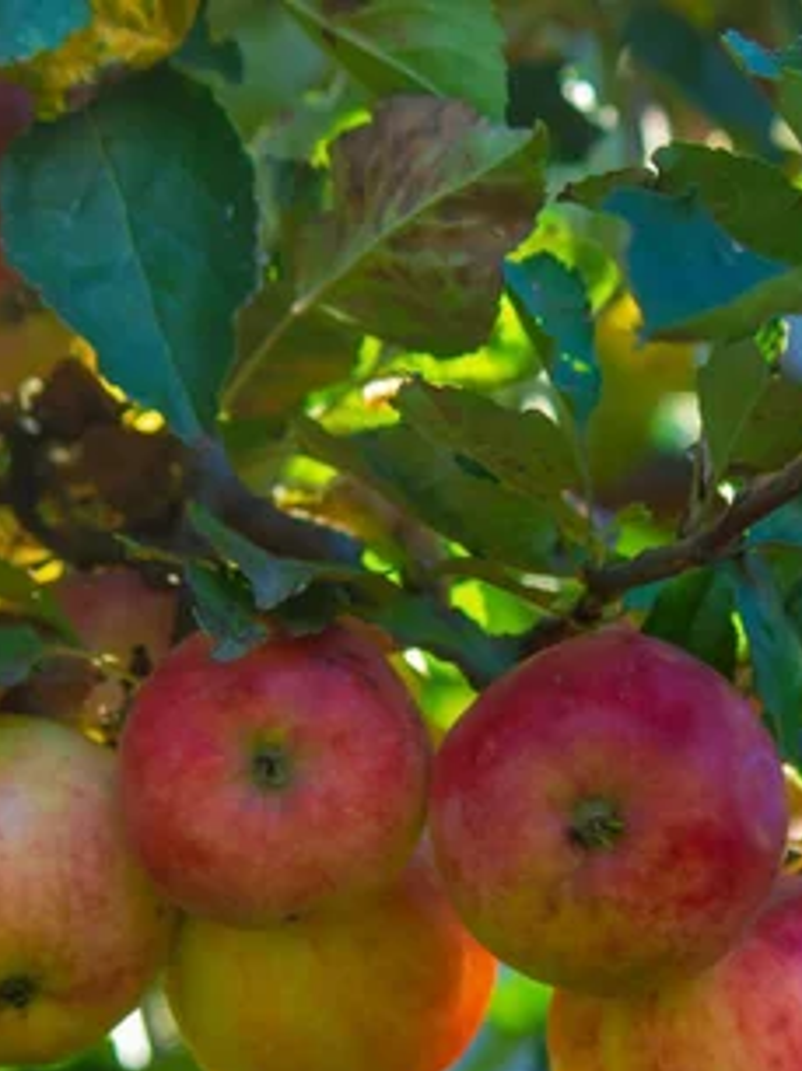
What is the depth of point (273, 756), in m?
1.412
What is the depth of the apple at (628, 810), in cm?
138.7
